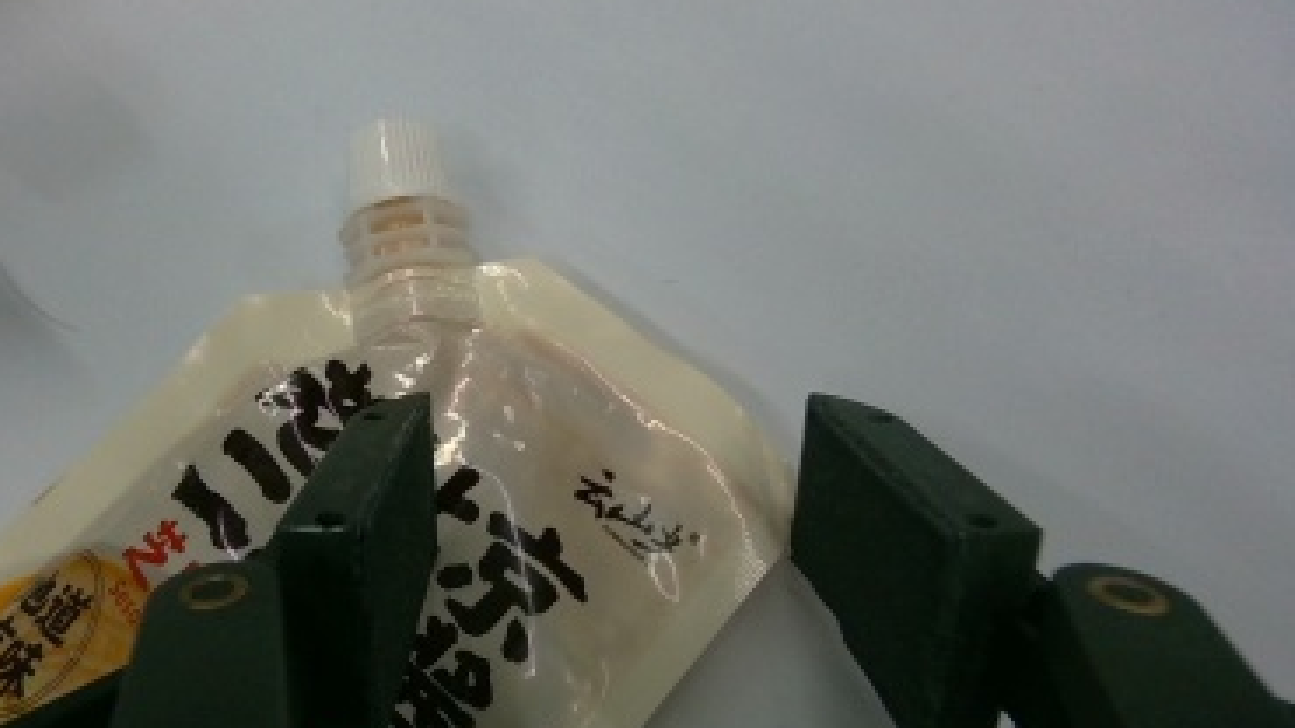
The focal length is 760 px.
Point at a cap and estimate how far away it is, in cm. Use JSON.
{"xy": [397, 148], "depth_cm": 14.1}
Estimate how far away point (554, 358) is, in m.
0.100
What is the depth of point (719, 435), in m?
0.093
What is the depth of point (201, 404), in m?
0.127
